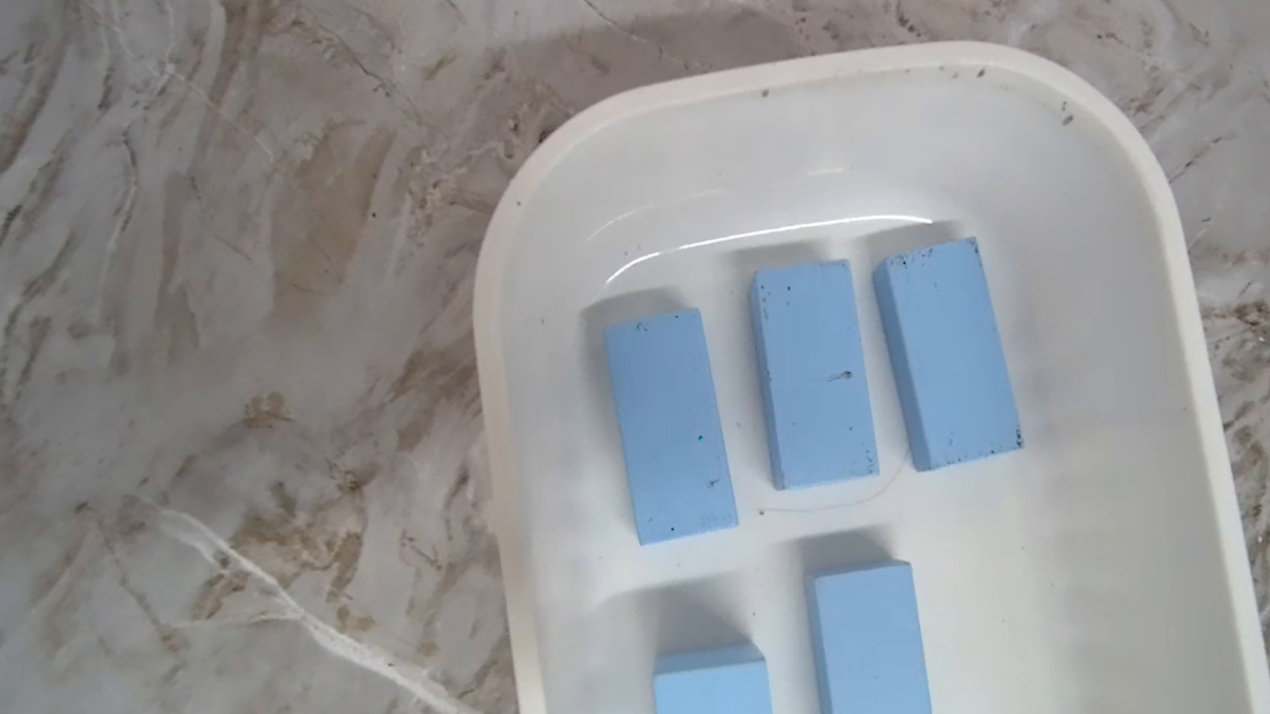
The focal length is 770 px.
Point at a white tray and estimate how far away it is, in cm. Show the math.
Position in the image: (1206, 562)
Edge pixels: (514, 648), (1245, 554)
Size in the image = sqrt((1245 - 514)^2 + (648 - 554)^2) = 737 px
Actual size: about 16.3 cm
Depth = focal length * actual size / size in the image = 770 * 16.3 / 737 = 17.0 cm
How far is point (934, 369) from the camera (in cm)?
22.3
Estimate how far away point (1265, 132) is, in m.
0.249
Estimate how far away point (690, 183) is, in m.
0.209
